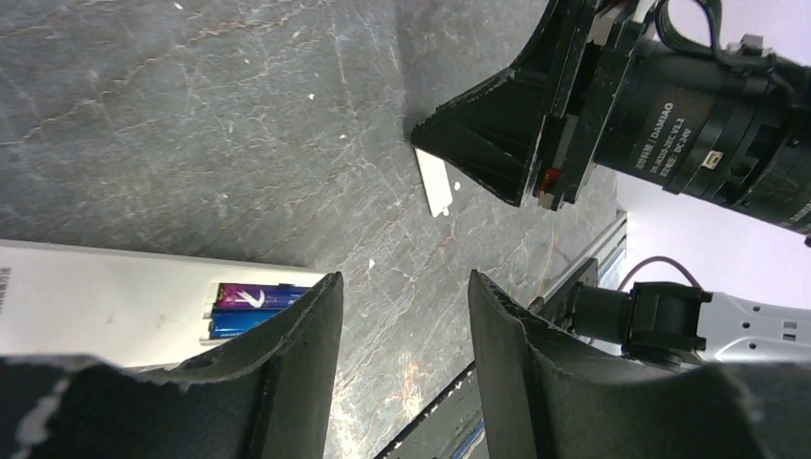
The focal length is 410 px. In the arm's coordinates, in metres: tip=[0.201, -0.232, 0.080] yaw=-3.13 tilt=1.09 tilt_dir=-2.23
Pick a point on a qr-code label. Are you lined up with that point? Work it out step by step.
Qr-code label: pixel (4, 270)
Where the gripper would land if lowered straight down: (288, 261)
Offset right in the image ≈ -0.099 m
Offset up in the image ≈ 0.014 m, ignoring height (the point only appears below the landing spot because of the viewpoint)
Image right, in the arm's axes = (cos(yaw), sin(yaw)) = (cos(-3.13), sin(-3.13)) = (-1.000, -0.012)
Image up, in the arm's axes = (-sin(yaw), cos(yaw)) = (0.012, -1.000)
Move = offset right × image right + offset up × image up = -0.099 × (-1.000, -0.012) + 0.014 × (0.012, -1.000) = (0.099, -0.013) m
Target = tip + move = (0.201, -0.232) + (0.099, -0.013) = (0.300, -0.245) m
Distance to move = √(0.099² + (-0.013)²) = 0.100 m
Lined up (within 0.02 m)? 0.100 ≥ 0.02, so no
